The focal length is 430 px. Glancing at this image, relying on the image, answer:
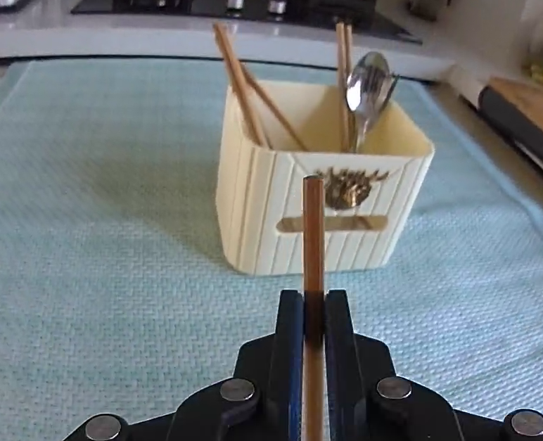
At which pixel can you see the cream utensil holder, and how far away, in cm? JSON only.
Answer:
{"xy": [345, 249], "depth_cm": 36.9}

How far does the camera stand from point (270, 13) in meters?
0.833

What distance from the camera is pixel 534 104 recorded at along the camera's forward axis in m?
0.646

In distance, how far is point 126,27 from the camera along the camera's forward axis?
66.1 cm

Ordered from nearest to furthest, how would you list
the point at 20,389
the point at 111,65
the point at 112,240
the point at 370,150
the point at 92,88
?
the point at 20,389, the point at 112,240, the point at 370,150, the point at 92,88, the point at 111,65

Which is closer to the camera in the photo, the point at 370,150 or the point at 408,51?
the point at 370,150

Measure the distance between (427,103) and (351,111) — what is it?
0.423 meters

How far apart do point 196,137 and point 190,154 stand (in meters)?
0.038

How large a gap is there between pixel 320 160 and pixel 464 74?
0.646m

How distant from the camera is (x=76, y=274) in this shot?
34.0cm

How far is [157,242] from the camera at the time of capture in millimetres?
382

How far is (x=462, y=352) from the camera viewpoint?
1.096ft

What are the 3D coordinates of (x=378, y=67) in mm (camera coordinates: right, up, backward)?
(97, 140, -373)

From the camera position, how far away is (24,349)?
0.902 feet

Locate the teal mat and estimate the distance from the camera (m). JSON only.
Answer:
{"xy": [66, 290], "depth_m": 0.325}

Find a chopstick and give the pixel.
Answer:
(312, 402)

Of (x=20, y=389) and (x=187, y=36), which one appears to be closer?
(x=20, y=389)

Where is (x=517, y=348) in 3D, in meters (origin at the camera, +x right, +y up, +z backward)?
(0.221, -0.121, -0.339)

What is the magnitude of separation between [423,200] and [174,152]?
0.303 metres

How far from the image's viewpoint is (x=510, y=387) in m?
0.305
